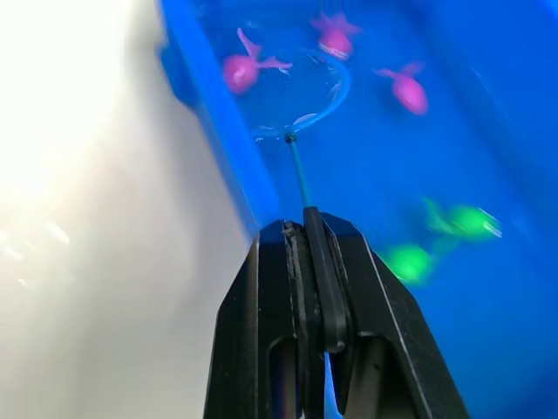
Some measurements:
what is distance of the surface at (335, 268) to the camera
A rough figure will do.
approximately 7 cm
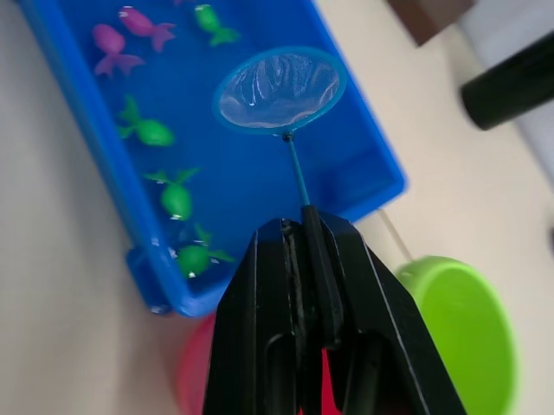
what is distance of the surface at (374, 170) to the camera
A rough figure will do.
approximately 29 cm
